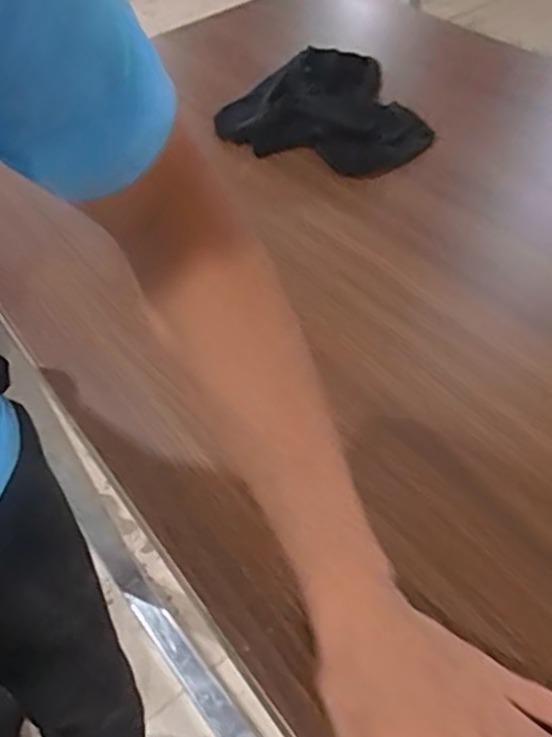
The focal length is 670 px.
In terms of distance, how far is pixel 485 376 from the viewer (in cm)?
53.1

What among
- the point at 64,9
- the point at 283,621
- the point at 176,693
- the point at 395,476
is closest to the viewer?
the point at 64,9

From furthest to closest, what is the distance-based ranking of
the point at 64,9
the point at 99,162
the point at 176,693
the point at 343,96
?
the point at 176,693
the point at 343,96
the point at 99,162
the point at 64,9

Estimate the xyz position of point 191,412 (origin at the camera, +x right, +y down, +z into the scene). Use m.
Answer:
(-0.067, 0.034, 0.528)

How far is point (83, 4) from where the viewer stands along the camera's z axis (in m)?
0.268

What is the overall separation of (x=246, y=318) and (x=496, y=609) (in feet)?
0.770

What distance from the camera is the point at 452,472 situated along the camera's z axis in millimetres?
474

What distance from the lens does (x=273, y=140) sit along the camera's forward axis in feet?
2.579

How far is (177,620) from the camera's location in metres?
1.268

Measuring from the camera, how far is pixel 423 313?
0.580 meters

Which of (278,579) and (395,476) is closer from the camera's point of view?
(278,579)

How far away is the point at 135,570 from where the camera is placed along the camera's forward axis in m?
1.317

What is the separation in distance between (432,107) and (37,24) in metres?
0.655

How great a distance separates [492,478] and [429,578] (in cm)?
8.9

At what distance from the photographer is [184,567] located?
44.6 centimetres

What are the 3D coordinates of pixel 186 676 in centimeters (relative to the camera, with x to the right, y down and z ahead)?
(-15.5, 53.0, 115.9)

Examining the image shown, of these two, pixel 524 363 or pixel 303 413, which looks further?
pixel 524 363

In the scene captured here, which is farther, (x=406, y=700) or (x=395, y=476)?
(x=395, y=476)

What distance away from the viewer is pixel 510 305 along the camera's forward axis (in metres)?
0.587

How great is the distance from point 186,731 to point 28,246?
0.878 metres

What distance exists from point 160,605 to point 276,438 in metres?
1.014

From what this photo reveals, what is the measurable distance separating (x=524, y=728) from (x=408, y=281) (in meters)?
0.370

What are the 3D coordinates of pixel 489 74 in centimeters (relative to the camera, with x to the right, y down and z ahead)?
(27.3, -37.6, 86.4)
